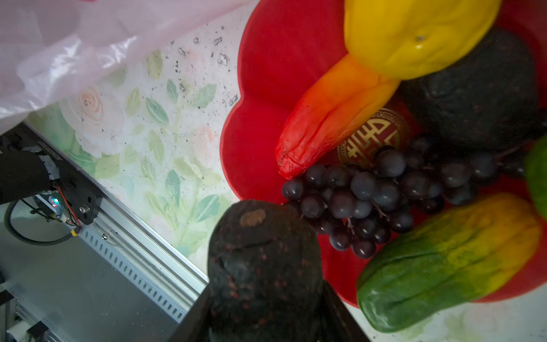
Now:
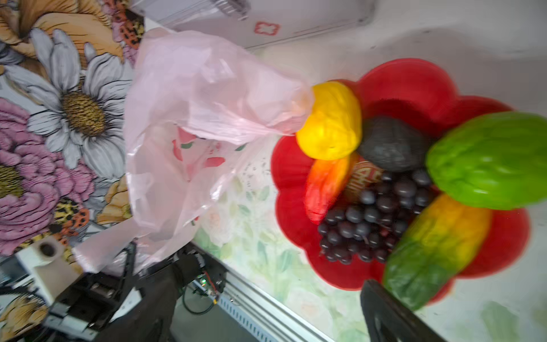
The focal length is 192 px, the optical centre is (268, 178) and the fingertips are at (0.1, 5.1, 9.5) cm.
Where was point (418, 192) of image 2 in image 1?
[465, 185]
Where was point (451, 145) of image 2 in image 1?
out of view
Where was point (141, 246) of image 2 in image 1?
out of view
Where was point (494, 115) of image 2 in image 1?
out of view
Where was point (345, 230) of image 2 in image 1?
[342, 206]
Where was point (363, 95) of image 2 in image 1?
out of view
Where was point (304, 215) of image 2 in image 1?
[270, 157]
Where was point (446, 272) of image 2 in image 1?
[460, 301]
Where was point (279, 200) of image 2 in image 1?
[236, 117]
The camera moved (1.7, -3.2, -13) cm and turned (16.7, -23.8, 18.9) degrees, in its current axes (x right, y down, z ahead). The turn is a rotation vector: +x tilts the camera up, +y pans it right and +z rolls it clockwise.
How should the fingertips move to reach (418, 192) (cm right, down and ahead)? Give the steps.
In image 1: (465, 185)
Lens distortion: small
Corrected for the turn = (465, 185) rotated by (-16.7, 23.8, -18.9) degrees = (770, 126)
Parallax in x = 770 - 418 = 352 px
Pixels from centre = 770 - 268 = 502 px
Depth = (focal length · move right - pixels from centre · move ahead) / parallax = (192 · 1.7 - 502 · (-13)) / 352 = (326.4 - (-6526)) / 352 = 6852.4 / 352 = 19.5 cm
Right of the camera = (x - centre x) · depth / focal length = (418 - 268) · 19.5 / 192 = 15.2 cm
Down from the camera = (y - centre y) · depth / focal length = (192 - 178) · 19.5 / 192 = 1.4 cm
From the fingertips = (right, down, depth) - fingertips = (15.2, 1.4, 19.5) - (0.1, 5.1, 9.5) = (15.1, -3.7, 10.0) cm
Between the fingers? no
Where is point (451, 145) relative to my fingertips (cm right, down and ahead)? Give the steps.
In image 1: out of view, so can't triangulate
Depth ≈ 14.7 cm
Right of the camera ≈ 14.1 cm
Down from the camera ≈ -2.4 cm
From the fingertips = (right, down, depth) - fingertips = (14.1, -2.4, 14.7) - (0.1, 5.1, 9.5) = (14.0, -7.5, 5.2) cm
Between the fingers? no
